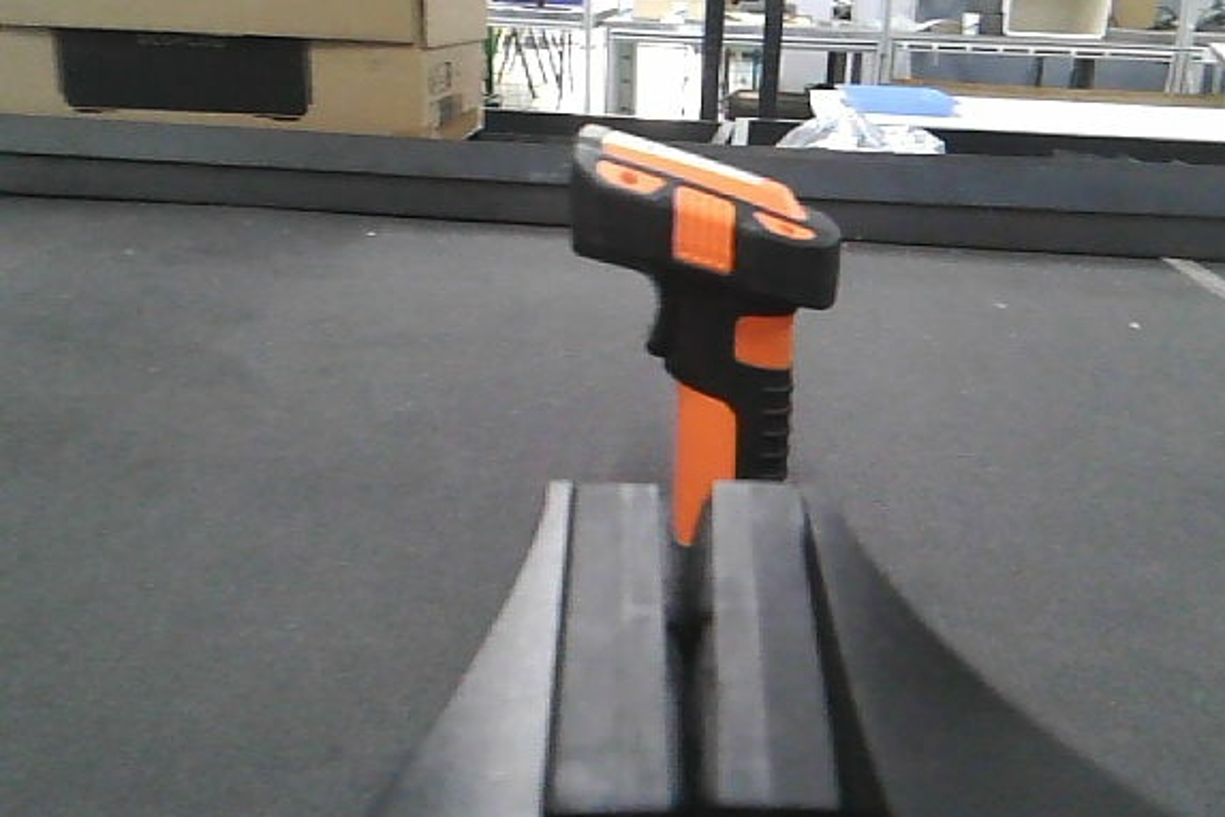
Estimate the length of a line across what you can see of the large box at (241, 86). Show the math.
True size: about 8.3 cm
Edges: (240, 124), (243, 38)
Size in pixels = sqrt((243 - 240)^2 + (124 - 38)^2) = 86 px
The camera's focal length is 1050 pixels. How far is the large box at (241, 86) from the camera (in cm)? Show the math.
Depth = focal length * true size / size in pixels = 1050 * 8.3 / 86 = 101.3 cm
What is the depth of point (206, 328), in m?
0.71
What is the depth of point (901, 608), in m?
0.10
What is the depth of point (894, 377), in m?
0.66
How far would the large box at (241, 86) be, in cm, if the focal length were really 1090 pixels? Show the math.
Depth = focal length * true size / size in pixels = 1090 * 8.3 / 86 = 105.2 cm
